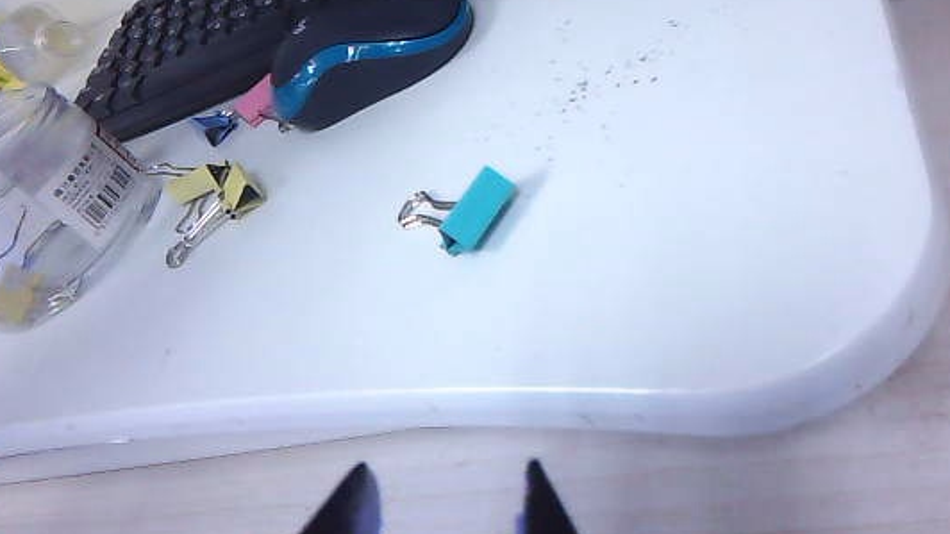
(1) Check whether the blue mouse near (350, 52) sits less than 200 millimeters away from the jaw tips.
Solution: No
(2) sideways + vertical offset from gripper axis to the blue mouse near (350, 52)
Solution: Left 7.1 centimeters, down 5.8 centimeters
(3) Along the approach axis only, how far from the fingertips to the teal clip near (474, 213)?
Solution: Roughly 13.6 centimeters
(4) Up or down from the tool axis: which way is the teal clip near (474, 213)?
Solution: Down
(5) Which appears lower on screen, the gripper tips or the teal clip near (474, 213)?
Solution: The gripper tips
